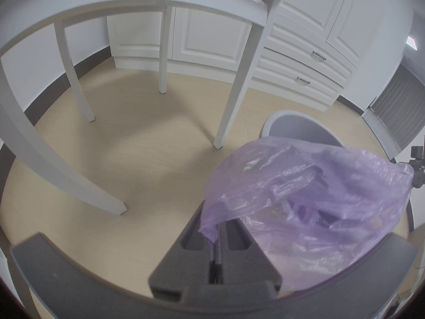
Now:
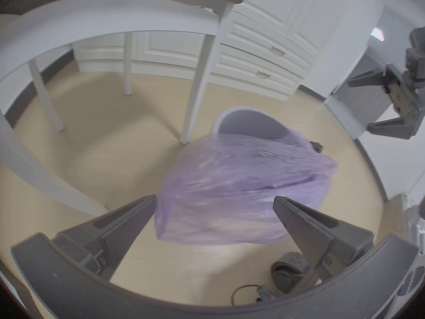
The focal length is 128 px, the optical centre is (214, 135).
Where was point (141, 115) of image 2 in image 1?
[175, 114]
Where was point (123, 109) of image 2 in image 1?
[157, 107]
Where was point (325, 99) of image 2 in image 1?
[362, 112]
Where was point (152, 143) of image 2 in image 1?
[183, 143]
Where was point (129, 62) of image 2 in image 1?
[165, 61]
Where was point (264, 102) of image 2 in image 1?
[302, 111]
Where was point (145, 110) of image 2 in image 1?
[179, 109]
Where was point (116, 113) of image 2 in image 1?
[150, 110]
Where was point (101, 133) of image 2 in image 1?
[132, 128]
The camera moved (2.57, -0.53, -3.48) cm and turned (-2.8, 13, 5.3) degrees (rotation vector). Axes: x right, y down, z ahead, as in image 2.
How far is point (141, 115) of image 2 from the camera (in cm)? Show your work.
Same point in image 1: (175, 114)
Lens distortion: too large to triangulate
Depth ≈ 46.7 cm
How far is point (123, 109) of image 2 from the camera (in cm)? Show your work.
Same point in image 1: (157, 107)
Lens distortion: too large to triangulate
Depth ≈ 45.7 cm
